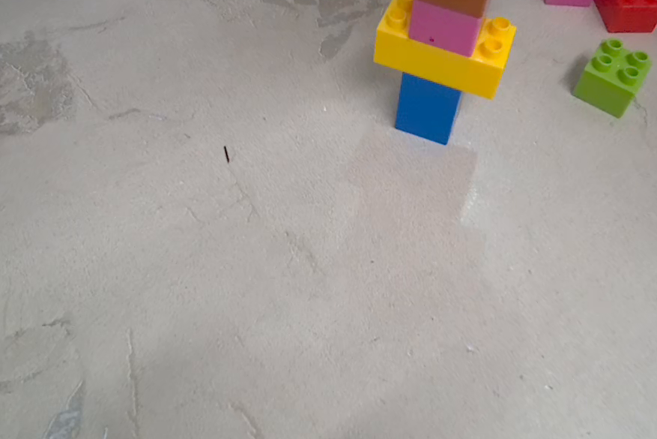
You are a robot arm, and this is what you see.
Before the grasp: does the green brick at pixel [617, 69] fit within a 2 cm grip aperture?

No

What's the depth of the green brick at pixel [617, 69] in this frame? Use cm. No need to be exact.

29 cm

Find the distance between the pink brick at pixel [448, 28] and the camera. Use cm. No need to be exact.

23 cm

